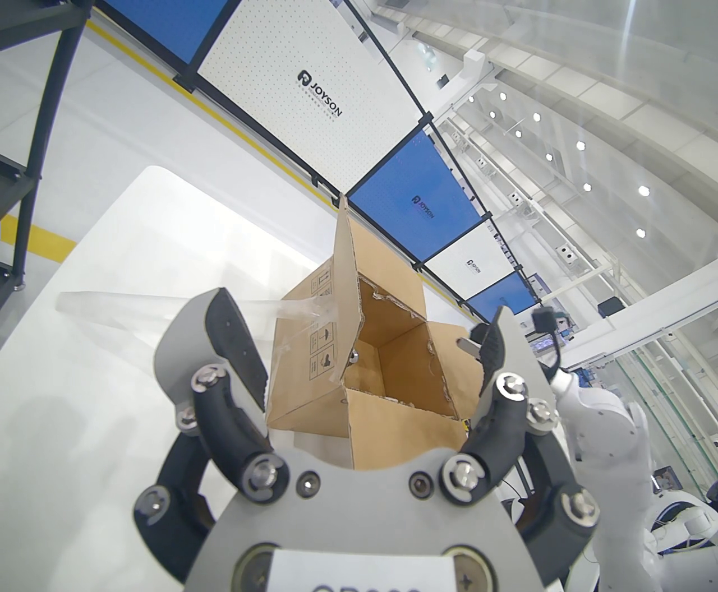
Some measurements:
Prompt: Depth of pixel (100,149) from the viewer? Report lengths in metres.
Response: 1.127 metres

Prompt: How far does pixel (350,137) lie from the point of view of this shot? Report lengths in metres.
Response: 2.329 metres

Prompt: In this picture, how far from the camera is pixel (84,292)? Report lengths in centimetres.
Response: 29.9 centimetres

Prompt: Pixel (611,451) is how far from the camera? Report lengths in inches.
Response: 13.9 inches

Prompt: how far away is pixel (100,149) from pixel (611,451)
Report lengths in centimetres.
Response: 195.2 centimetres

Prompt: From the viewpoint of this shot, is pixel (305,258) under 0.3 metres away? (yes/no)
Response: no

